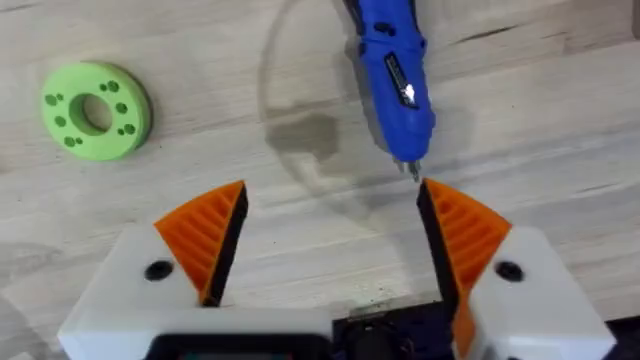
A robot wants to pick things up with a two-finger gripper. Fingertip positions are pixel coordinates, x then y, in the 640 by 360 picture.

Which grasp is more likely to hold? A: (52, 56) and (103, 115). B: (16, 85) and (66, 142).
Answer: A

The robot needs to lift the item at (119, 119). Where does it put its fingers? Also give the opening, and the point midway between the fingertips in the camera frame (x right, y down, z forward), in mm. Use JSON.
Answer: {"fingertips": [[74, 51], [100, 107]], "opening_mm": 51, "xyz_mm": [-213, -84, 329]}

